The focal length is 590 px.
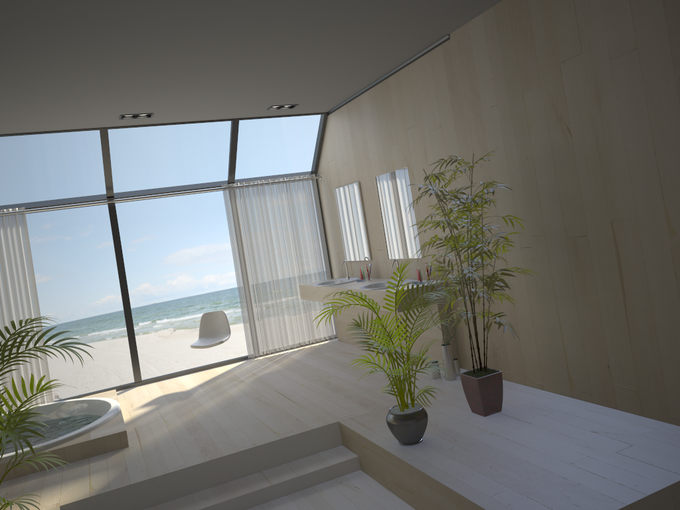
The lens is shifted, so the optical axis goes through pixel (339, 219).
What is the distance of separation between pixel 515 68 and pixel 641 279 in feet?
5.31

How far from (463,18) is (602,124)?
142cm

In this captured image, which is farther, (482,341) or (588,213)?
(482,341)

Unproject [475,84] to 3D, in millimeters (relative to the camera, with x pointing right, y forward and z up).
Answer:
(1022, 4447, 1022)

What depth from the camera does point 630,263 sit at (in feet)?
11.2

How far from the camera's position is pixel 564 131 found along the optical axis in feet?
12.2

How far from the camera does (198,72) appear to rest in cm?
462

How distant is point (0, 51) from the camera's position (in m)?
3.57

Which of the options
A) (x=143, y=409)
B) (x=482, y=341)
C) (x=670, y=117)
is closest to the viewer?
(x=670, y=117)

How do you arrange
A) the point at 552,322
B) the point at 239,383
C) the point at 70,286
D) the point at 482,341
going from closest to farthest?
the point at 552,322 < the point at 482,341 < the point at 239,383 < the point at 70,286

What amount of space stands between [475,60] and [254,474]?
3343mm

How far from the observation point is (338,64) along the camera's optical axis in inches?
197

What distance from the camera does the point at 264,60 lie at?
15.0ft

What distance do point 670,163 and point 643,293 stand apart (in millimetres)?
759

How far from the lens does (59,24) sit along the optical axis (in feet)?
10.9

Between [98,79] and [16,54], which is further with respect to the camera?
[98,79]

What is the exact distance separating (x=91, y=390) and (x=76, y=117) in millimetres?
12285

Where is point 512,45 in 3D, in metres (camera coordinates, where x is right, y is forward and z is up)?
(1.18, 4.03, 1.19)

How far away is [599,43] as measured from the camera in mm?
3390

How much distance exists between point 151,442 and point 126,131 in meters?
13.5

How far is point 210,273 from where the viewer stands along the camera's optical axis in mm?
16902

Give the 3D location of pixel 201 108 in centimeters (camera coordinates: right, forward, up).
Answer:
(-137, 580, 110)

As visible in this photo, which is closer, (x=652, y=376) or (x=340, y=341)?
(x=652, y=376)
